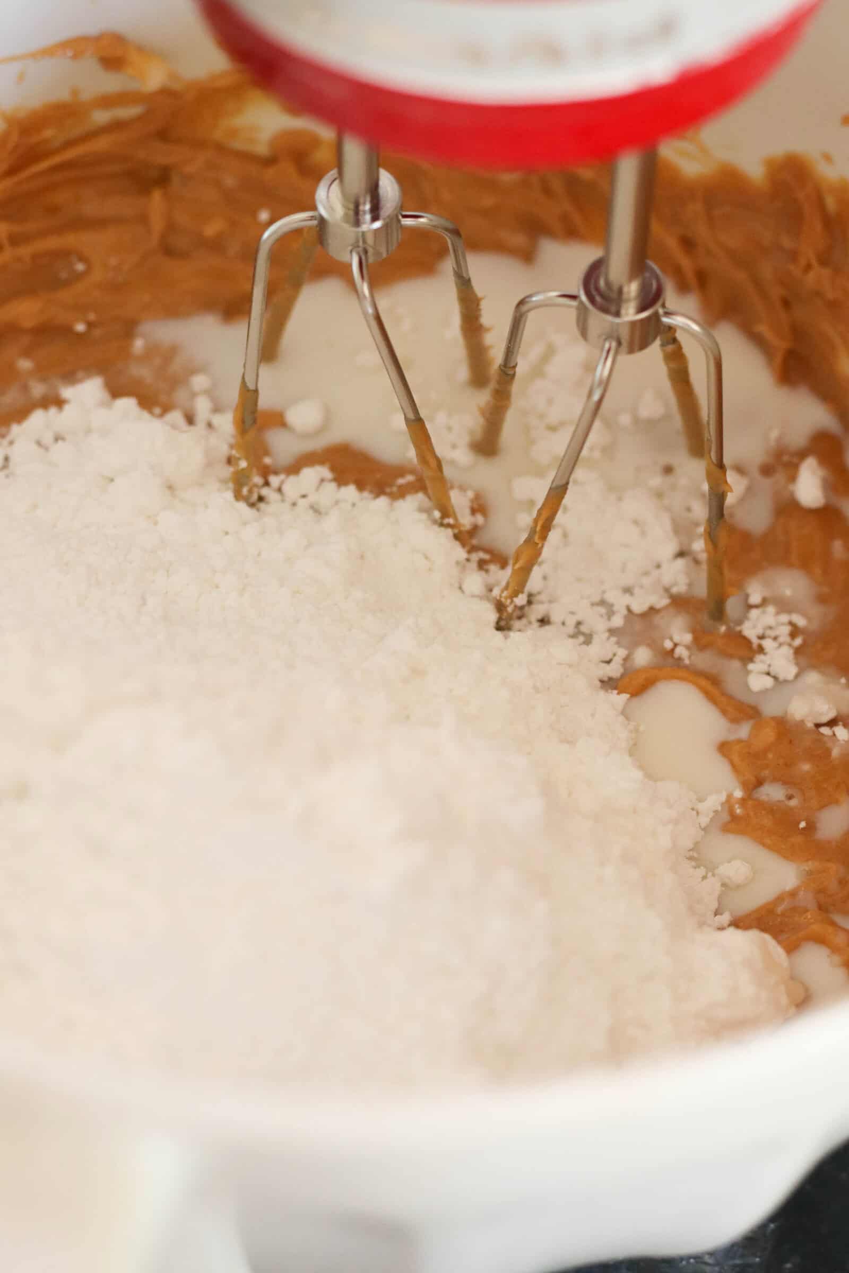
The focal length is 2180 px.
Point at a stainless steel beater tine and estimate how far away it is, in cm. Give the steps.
Location: (712, 462)
Edge pixels: (699, 322), (722, 620)
Size in the image = sqrt((722 - 699)^2 + (620 - 322)^2) = 299 px
Actual size: about 5.8 cm
Depth = focal length * actual size / size in the image = 2180 * 5.8 / 299 = 42.3 cm
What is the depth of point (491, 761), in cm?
38.5
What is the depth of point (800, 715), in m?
0.426
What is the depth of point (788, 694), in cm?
43.3
